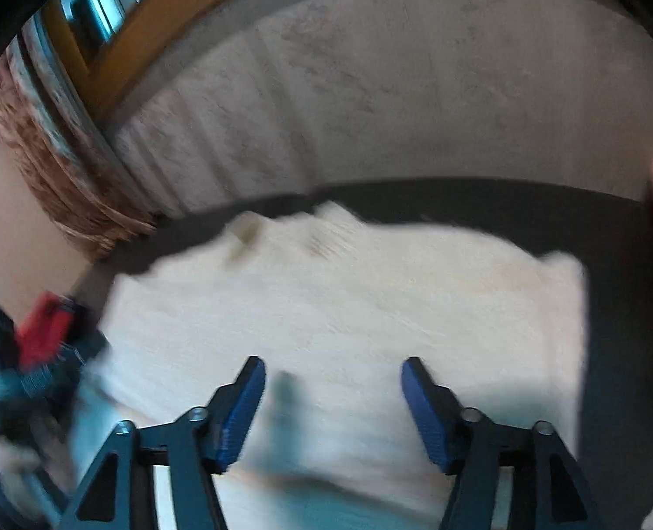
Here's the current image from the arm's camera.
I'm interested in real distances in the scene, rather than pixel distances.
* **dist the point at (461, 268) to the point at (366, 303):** 0.065 meters
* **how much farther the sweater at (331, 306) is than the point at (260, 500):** 0.075 meters
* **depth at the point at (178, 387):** 0.167 meters
